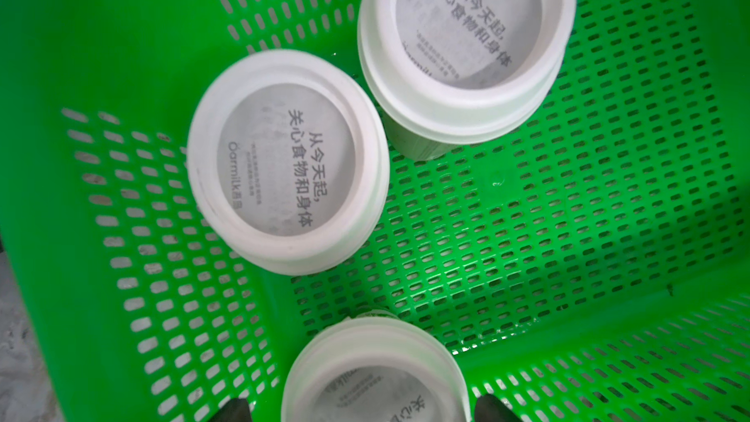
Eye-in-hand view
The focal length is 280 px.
Question: Where does the cup located at (373,359) sit relative to the end effector, in its frame, along all three axes (inches)?
Answer: 0.1 in to the right / 0.7 in up / 0.1 in forward

Question: Along the approach direction, how far must the gripper still advance to reach the basket located at (614,381) (inches)?
Answer: 1.2 in

Question: Tell me which way, left or right, the TCP should go for the basket located at (614,381).
Answer: right

